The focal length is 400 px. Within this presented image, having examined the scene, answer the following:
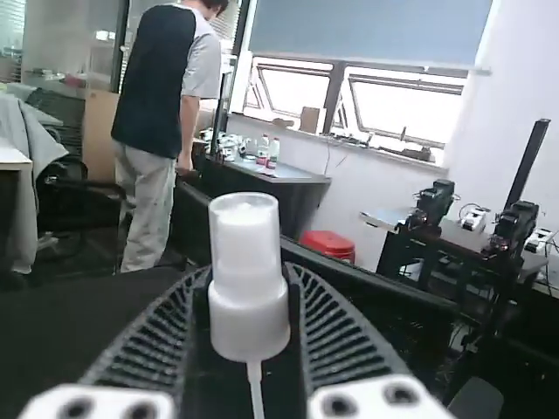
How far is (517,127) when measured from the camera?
1919 mm

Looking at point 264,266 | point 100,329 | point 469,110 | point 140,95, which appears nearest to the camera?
point 264,266

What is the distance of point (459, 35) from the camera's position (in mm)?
2098

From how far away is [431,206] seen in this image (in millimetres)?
1355

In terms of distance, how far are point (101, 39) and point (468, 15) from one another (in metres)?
2.295

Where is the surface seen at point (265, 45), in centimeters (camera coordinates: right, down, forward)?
(-6.4, -126.8, 312.8)

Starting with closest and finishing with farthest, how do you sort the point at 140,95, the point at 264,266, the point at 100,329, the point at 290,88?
the point at 264,266 → the point at 100,329 → the point at 140,95 → the point at 290,88

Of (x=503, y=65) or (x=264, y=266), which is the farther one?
(x=503, y=65)

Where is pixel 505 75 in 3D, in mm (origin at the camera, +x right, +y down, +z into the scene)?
(1137, -646, 1955)

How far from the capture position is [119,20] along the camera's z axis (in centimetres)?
273.2

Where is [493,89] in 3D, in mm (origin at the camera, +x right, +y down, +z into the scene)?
(1099, -589, 1997)

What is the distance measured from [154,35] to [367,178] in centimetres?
157.3

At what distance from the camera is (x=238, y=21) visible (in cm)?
326.8

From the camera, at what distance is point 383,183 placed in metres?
2.458

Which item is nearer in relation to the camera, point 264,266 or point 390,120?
point 264,266

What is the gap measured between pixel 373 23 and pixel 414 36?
31.0 centimetres

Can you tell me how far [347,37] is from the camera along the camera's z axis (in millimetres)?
2591

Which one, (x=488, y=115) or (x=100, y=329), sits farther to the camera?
(x=488, y=115)

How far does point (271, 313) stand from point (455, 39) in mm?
2401

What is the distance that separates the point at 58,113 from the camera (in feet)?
8.120

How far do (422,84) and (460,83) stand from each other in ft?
0.717

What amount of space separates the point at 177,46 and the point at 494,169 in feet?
5.261

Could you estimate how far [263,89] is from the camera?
320.5 centimetres
